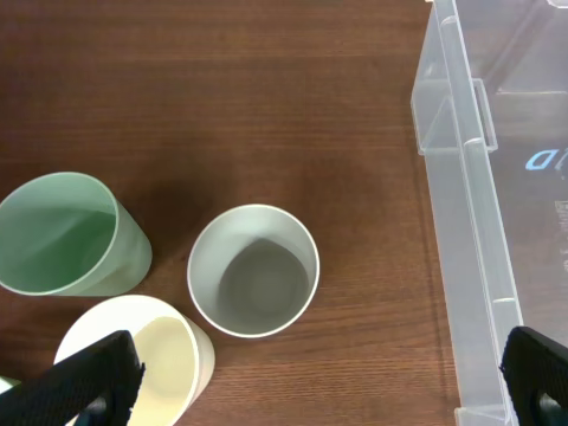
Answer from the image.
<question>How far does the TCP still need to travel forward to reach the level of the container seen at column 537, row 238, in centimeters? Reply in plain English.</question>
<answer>Along where the gripper points, the separation between its tips and the container seen at column 537, row 238 is 20.6 centimeters.</answer>
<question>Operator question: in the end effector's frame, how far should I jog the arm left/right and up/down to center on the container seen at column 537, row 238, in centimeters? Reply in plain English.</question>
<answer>To center the container seen at column 537, row 238 on the tool axis, the gripper moves 17.8 centimeters to the right and 8.6 centimeters down.</answer>
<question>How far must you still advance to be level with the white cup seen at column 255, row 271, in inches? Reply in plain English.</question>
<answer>The axial distance from the jaws to the white cup seen at column 255, row 271 is 7.1 inches.</answer>
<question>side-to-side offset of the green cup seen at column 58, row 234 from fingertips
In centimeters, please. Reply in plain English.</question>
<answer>Lining my fingers up with the green cup seen at column 58, row 234 takes a sideways move of 19.4 centimeters to the left.</answer>
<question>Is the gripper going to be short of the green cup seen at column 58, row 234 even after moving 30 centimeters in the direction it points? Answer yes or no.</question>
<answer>No</answer>
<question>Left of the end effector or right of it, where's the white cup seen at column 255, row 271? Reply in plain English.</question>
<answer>Relative to the end effector, the white cup seen at column 255, row 271 falls on the left.</answer>
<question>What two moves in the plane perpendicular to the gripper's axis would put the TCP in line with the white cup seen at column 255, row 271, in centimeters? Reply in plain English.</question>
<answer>To line the gripper up with the white cup seen at column 255, row 271 in its own frame, it should move 5.4 centimeters to the left and 10.2 centimeters down.</answer>
